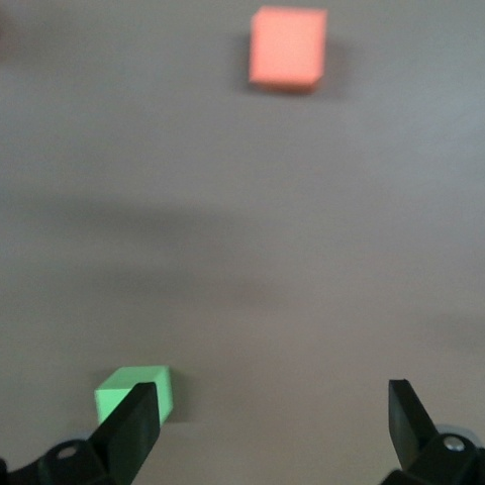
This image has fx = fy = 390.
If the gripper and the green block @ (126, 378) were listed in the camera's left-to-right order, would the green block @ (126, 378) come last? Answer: No.
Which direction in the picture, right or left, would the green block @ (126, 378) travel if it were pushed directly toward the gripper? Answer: Right.
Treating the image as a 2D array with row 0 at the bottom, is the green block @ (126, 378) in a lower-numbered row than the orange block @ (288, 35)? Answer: Yes.
